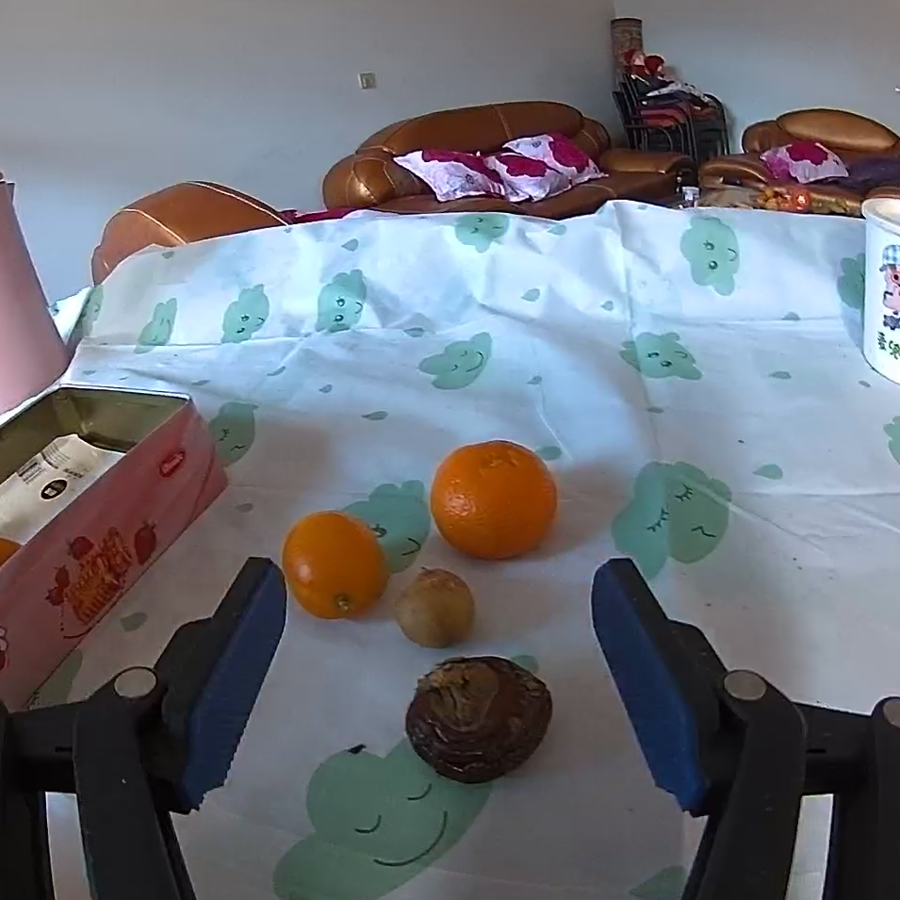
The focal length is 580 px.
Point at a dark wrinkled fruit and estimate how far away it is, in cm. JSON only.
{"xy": [479, 716], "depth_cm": 13.2}
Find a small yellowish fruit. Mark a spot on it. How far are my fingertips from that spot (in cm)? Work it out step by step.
Where the fingertips would meet: at (441, 576), depth ~ 12.9 cm
Small yellowish fruit: at (434, 608), depth ~ 17.0 cm
Ahead = object depth - fingertip depth = 17.0 - 12.9 = 4.1 cm
Right of the fingertips ~ -0.1 cm
Down from the fingertips ~ 2.2 cm
Straight-line distance = sqrt(ahead**2 + right**2 + down**2) = sqrt(4.1**2 + (-0.1)**2 + 2.2**2) = 4.7 cm
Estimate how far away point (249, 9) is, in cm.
214.8
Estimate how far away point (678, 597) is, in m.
0.171
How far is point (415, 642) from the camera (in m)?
0.181
